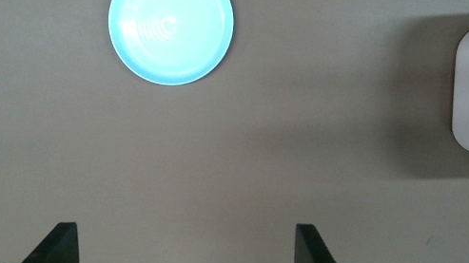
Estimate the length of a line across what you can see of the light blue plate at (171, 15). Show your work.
True size: about 18.5 cm
Opposite edges: (108, 21), (232, 21)
Size in the image = 232 - 108 = 124 px
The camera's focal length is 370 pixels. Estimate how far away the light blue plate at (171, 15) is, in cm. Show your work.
Depth = focal length * true size / size in the image = 370 * 18.5 / 124 = 55.2 cm
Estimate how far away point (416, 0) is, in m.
0.55
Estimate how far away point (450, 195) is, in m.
0.59
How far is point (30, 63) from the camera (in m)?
0.58
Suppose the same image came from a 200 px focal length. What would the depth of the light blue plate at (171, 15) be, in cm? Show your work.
Depth = focal length * true size / size in the image = 200 * 18.5 / 124 = 29.8 cm
